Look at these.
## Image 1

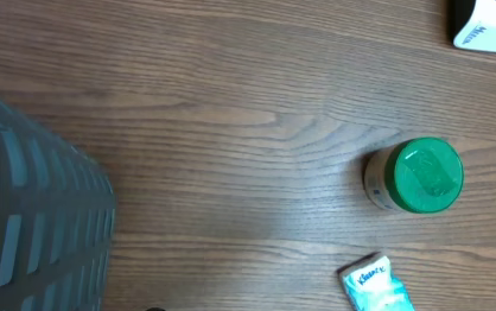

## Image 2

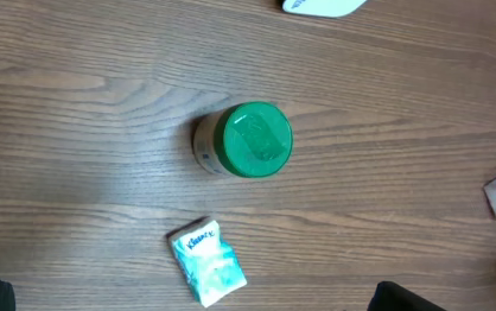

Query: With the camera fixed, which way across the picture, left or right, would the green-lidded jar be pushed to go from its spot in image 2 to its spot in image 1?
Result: Right
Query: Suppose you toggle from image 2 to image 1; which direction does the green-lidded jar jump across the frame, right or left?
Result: Right
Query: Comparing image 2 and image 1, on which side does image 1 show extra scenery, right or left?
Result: Left
